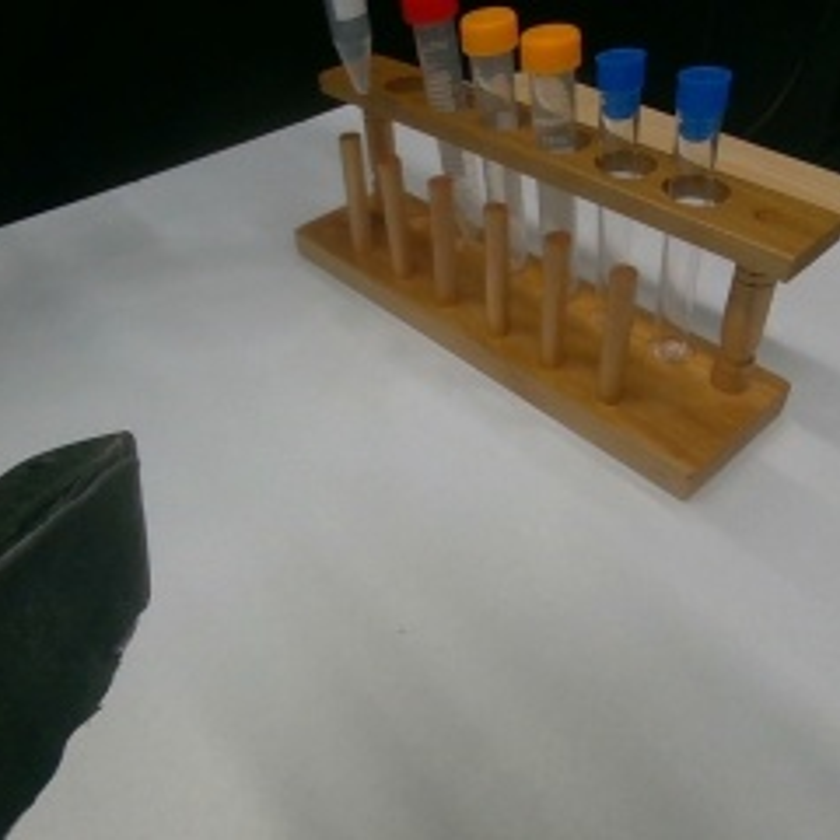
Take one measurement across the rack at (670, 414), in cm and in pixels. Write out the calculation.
Actual size: about 10.3 cm
Edges: (501, 384), (590, 133)
Size in the image = sqrt((590 - 501)^2 + (384 - 133)^2) = 266 px
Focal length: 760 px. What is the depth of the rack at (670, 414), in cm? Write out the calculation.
Depth = focal length * actual size / size in the image = 760 * 10.3 / 266 = 29.4 cm
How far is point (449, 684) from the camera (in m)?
0.23
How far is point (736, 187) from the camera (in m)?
0.26
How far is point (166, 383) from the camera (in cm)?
33.3
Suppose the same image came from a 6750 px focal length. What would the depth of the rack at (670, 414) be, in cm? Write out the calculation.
Depth = focal length * actual size / size in the image = 6750 * 10.3 / 266 = 261.4 cm
